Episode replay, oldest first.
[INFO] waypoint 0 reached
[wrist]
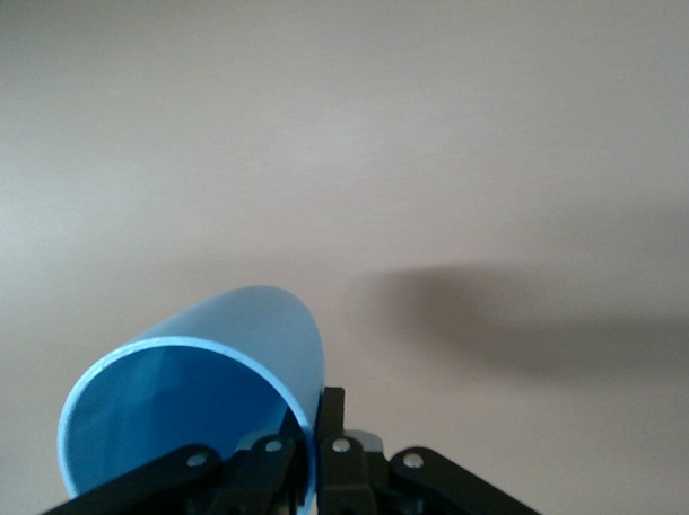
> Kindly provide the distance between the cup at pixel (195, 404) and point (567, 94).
26.4 cm
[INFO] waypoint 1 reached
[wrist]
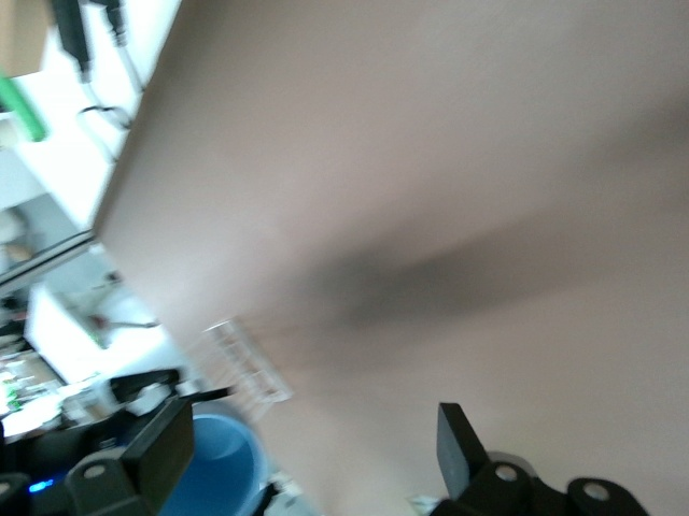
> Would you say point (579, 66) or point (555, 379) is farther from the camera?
point (555, 379)
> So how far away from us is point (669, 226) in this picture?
34.5 cm
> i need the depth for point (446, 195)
45.2 cm
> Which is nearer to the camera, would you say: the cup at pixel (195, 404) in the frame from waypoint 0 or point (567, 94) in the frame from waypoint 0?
the cup at pixel (195, 404) in the frame from waypoint 0
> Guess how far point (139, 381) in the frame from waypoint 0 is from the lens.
15.8 cm
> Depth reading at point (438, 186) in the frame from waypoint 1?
45.1 cm
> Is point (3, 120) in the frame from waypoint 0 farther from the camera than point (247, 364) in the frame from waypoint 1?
nope
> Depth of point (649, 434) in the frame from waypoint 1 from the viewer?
46.6 cm
